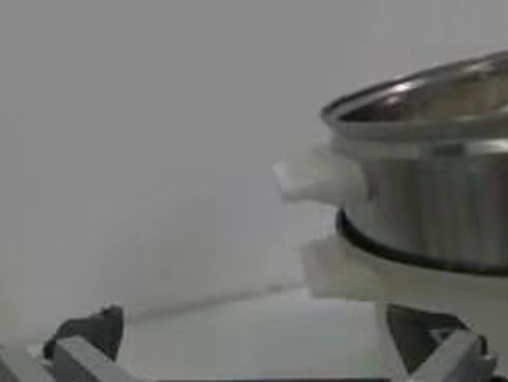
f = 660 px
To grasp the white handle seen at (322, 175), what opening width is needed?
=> 43mm
